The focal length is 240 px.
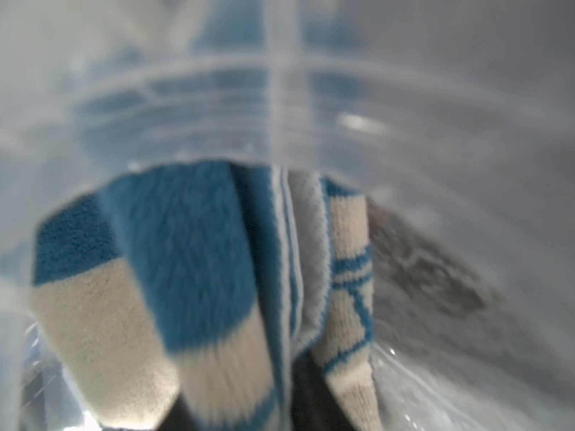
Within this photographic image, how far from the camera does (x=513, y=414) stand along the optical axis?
8.5cm

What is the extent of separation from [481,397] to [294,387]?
65mm

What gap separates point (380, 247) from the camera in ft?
0.30

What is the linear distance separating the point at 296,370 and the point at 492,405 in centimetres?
6.6

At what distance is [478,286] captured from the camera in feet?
0.26

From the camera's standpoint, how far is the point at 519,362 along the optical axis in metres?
0.08

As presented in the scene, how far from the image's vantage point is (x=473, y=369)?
8.7 cm

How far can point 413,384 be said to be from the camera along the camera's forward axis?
0.10 m

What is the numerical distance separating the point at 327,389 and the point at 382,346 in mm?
44

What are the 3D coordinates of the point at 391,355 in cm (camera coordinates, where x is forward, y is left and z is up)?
(10.3, -4.1, -5.2)

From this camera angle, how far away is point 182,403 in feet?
0.20

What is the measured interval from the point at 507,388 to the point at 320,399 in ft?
0.20

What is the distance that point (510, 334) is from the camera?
0.257ft

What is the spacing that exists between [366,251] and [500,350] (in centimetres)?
4.5

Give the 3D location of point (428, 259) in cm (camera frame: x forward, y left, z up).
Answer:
(8.3, -4.4, -1.3)

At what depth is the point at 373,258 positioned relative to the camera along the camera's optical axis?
0.305 ft

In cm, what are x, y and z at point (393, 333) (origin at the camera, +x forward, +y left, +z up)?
(9.9, -4.0, -4.2)
